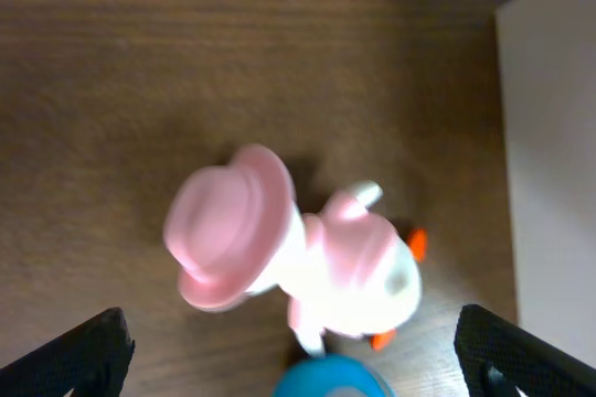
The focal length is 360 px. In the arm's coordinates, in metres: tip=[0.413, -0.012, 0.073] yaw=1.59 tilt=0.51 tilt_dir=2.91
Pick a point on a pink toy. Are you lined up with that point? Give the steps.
Pink toy: pixel (333, 255)
Going straight down, the gripper lands at: (277, 286)
Offset right in the image ≈ 0.021 m
Offset up in the image ≈ 0.013 m
Image right, in the arm's axes = (cos(yaw), sin(yaw)) = (cos(1.59), sin(1.59)) = (-0.019, 1.000)
Image up, in the arm's axes = (-sin(yaw), cos(yaw)) = (-1.000, -0.019)
Move = offset right · image right + offset up · image up = 0.021 · (-0.019, 1.000) + 0.013 · (-1.000, -0.019) = (-0.013, 0.021) m
Goal = tip + move = (0.413, -0.012) + (-0.013, 0.021) = (0.400, 0.009) m
Distance to move = √((-0.013)² + 0.021²) = 0.025 m
Lined up (within 0.02 m)? 0.025 ≥ 0.02, so no
